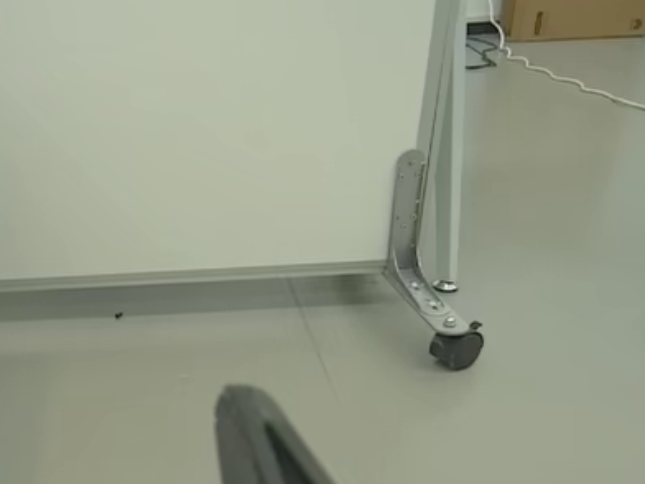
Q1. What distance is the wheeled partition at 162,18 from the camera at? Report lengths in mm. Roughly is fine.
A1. 1017

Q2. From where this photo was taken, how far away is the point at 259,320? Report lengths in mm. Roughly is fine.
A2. 1193

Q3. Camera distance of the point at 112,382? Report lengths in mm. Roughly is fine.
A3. 1006

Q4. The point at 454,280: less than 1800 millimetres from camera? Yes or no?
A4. Yes.

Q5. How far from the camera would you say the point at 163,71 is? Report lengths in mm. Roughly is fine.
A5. 1041

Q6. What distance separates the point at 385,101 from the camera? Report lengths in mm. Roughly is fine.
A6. 1139

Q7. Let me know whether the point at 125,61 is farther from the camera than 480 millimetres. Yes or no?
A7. Yes.

